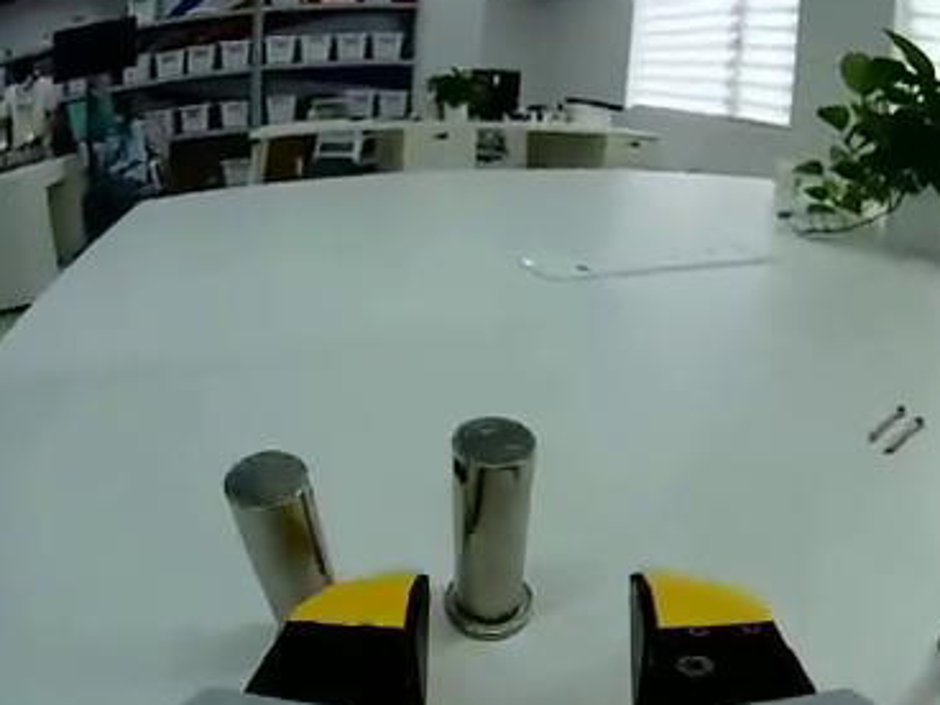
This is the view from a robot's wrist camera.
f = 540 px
<question>I need the width of the inner pin @ (x=494, y=519). Tell me briefly.</question>
<answer>Around 18 mm across.</answer>
<question>Camera-to-inner pin @ (x=494, y=519) range? Tell me briefly.</question>
<answer>Estimated at 124 mm.</answer>
<question>Please determine how far apart the inner pin @ (x=494, y=519) and the outer pin @ (x=274, y=530) are. Answer in a sentence.</question>
<answer>I get 51 mm.</answer>
